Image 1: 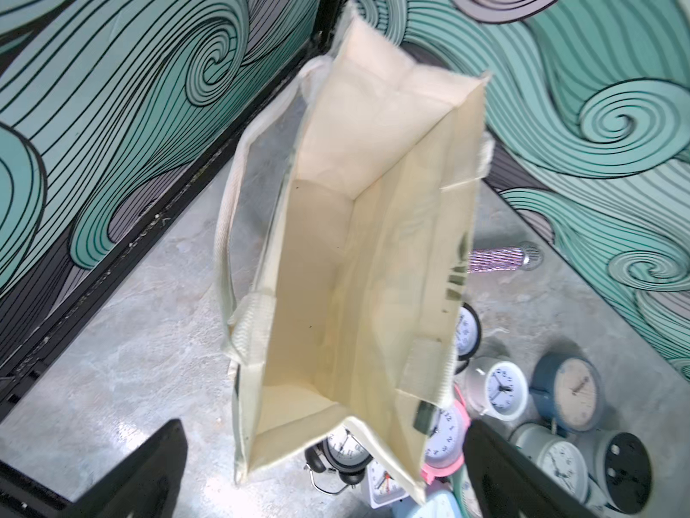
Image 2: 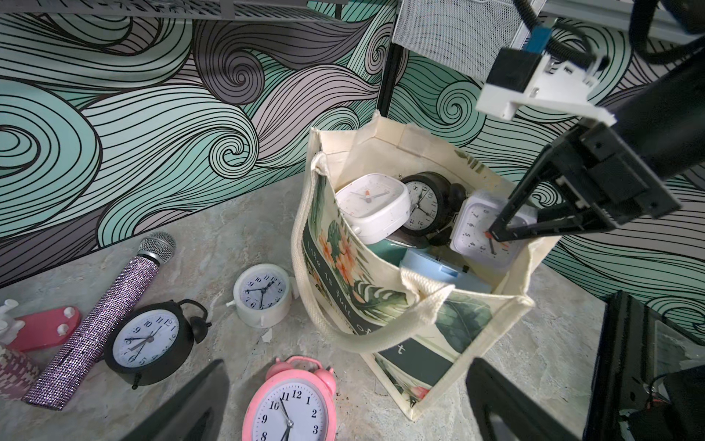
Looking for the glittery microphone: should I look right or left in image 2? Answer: left
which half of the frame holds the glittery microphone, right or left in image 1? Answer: right
